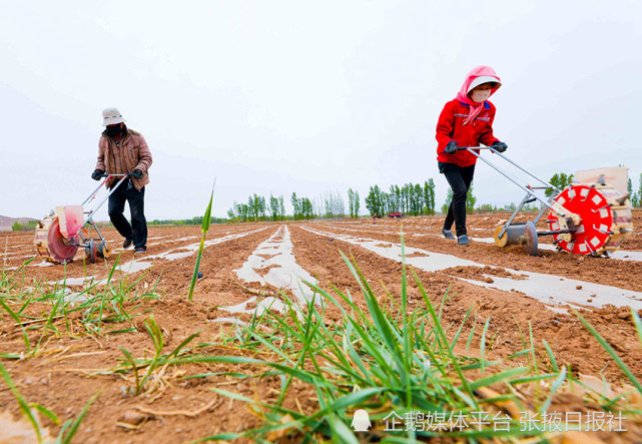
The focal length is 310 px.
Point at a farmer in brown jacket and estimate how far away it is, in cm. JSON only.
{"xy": [124, 161], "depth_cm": 335.2}
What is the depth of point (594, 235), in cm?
215.0
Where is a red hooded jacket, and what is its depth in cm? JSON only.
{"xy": [469, 129], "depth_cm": 299.7}
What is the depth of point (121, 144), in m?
3.33
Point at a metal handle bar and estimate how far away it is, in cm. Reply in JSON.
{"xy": [505, 174], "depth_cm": 274.1}
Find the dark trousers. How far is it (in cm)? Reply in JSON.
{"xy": [459, 194], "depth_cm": 304.1}
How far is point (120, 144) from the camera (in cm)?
332.8
